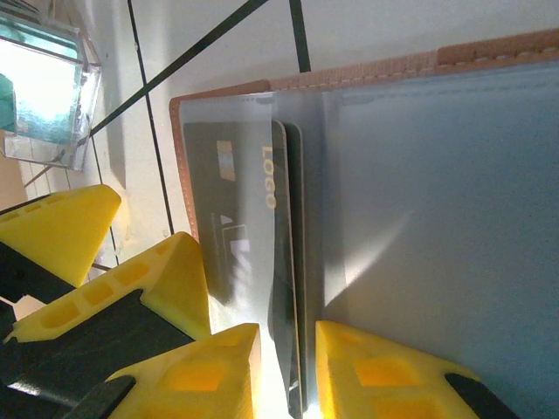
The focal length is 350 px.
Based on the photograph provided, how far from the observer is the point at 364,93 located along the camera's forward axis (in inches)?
2.87

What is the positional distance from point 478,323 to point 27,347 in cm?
11.3

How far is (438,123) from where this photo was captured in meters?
0.062

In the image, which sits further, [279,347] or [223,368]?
[279,347]

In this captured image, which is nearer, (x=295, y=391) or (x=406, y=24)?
(x=406, y=24)

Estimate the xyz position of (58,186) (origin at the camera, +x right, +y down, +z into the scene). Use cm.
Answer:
(-22.5, -2.7, 34.9)

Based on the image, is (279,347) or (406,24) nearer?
(406,24)

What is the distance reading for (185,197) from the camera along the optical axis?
5.83 inches

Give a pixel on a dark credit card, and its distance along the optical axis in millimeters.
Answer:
[231, 201], 109 millimeters

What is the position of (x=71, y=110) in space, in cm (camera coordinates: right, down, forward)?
(-13.5, -6.7, 22.2)

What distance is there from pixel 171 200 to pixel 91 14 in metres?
0.129

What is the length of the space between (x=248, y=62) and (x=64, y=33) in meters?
0.161

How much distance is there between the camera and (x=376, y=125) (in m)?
0.071

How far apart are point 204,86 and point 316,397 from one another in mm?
112

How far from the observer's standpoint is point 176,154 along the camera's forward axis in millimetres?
145

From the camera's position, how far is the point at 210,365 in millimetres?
70

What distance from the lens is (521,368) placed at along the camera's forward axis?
61mm

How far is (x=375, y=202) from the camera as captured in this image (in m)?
0.075

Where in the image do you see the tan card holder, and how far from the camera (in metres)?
[367, 65], 0.076 metres
